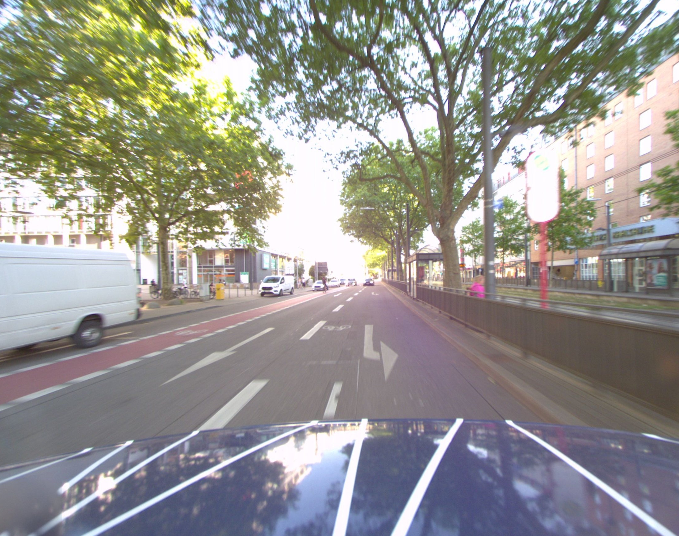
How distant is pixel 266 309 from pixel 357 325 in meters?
8.36

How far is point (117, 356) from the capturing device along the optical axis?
717cm

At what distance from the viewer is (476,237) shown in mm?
42520

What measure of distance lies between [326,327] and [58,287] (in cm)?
673

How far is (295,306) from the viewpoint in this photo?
17.8 metres

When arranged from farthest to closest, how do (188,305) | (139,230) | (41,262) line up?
(139,230), (188,305), (41,262)

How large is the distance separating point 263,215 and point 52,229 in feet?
170

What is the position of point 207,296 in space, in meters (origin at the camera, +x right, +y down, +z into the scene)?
(-9.75, 2.14, 22.12)

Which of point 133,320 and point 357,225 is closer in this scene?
point 133,320

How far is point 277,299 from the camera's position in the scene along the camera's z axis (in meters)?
24.4

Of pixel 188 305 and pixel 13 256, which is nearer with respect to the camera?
pixel 13 256

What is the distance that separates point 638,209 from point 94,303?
44.4 metres

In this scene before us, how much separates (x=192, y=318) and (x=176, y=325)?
1997mm

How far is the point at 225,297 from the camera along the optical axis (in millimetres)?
27108

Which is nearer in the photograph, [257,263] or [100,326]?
[100,326]

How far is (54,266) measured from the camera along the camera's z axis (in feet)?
23.5

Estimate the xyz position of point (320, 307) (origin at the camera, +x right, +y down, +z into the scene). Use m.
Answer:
(-0.97, 2.29, 16.15)

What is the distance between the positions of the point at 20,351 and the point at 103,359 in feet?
4.35

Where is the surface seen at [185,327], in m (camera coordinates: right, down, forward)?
(-5.82, 2.32, 11.32)

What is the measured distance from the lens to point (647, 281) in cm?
1563

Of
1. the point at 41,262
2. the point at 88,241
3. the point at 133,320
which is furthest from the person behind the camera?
the point at 88,241

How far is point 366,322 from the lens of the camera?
1033cm

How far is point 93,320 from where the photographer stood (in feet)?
26.6
